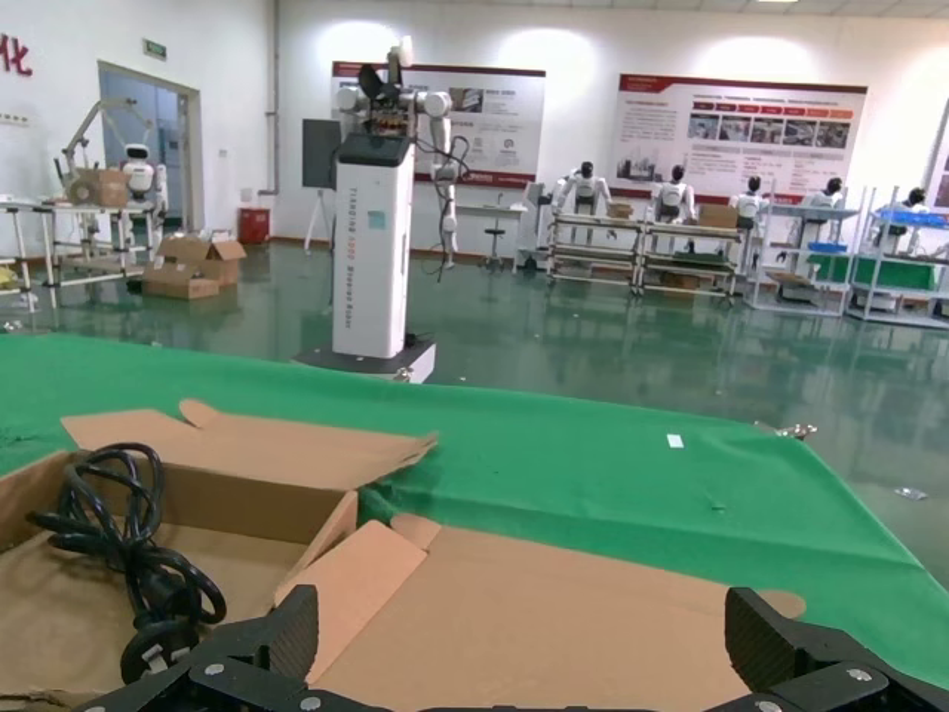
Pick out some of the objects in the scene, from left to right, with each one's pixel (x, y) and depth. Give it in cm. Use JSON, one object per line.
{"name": "metal shelf rack", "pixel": [14, 209], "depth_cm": 372.6}
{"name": "green exit sign", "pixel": [154, 49], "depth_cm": 546.3}
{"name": "black power cable", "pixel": [169, 598], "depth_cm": 33.3}
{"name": "open cardboard box", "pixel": [249, 502], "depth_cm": 45.2}
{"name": "red box", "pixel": [254, 224], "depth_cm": 679.7}
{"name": "white humanoid robot", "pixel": [384, 122], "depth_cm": 259.0}
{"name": "open cardboard box", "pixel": [417, 613], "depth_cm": 36.0}
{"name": "white wall poster", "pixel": [498, 113], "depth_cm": 647.5}
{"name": "metal shelf rack", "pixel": [565, 261], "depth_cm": 655.6}
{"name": "white humanoid robot", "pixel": [587, 189], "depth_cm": 635.9}
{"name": "metal shelf rack", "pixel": [651, 260], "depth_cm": 628.0}
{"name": "white humanoid robot", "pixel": [673, 202], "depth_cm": 624.6}
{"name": "white wall poster", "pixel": [724, 132], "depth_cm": 623.4}
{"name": "white humanoid robot", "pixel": [749, 205], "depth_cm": 603.3}
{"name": "metal shelf rack", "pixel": [764, 291], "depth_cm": 625.3}
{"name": "metal shelf rack", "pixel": [871, 301], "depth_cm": 558.4}
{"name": "white humanoid robot", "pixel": [914, 203], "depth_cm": 579.6}

